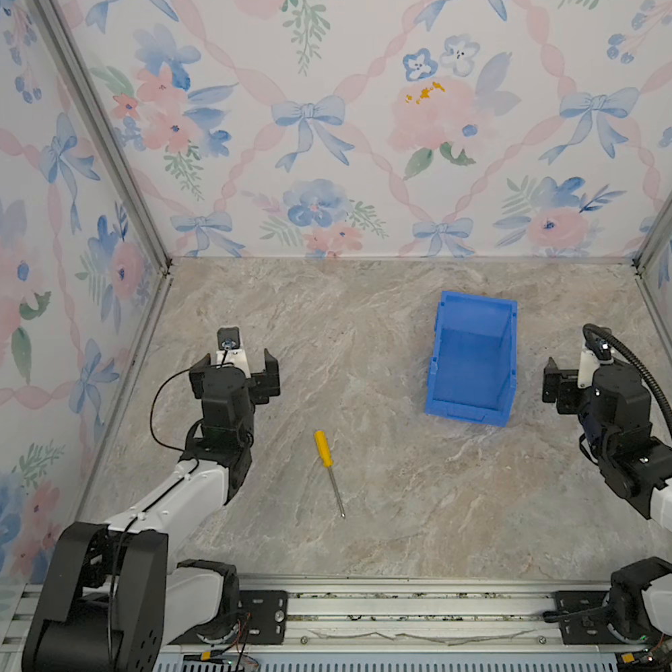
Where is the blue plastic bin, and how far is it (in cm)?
(475, 347), 106.4 cm
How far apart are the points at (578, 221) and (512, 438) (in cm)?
54.8
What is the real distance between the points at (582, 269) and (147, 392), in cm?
101.3
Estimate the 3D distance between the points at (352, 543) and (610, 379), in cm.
48.6
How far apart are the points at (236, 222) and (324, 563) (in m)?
0.757
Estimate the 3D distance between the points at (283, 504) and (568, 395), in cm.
50.5
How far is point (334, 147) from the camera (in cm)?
103.0
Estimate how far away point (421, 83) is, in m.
0.933
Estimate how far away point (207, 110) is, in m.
0.968
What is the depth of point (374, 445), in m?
0.931
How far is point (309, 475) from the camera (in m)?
0.899
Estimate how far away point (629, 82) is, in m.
0.920
